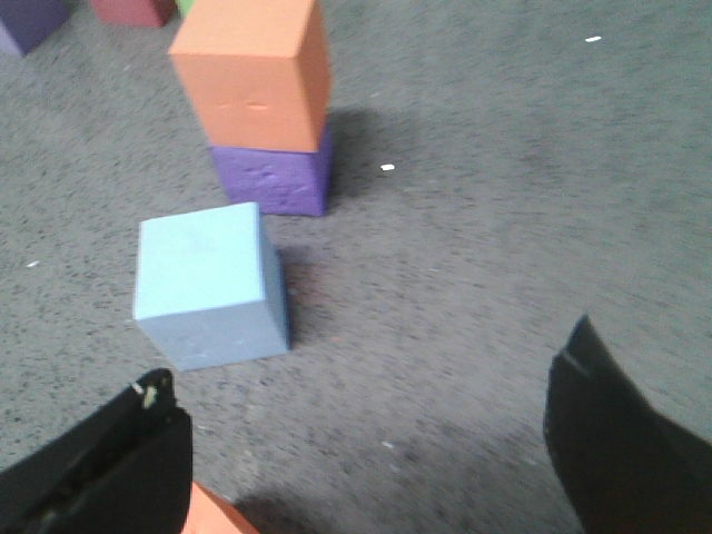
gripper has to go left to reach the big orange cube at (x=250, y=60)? yes
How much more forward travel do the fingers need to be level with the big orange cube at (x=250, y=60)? approx. 0.170 m
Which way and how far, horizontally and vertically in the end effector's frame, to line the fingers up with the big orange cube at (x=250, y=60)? 0.051 m to the left, 0.065 m up
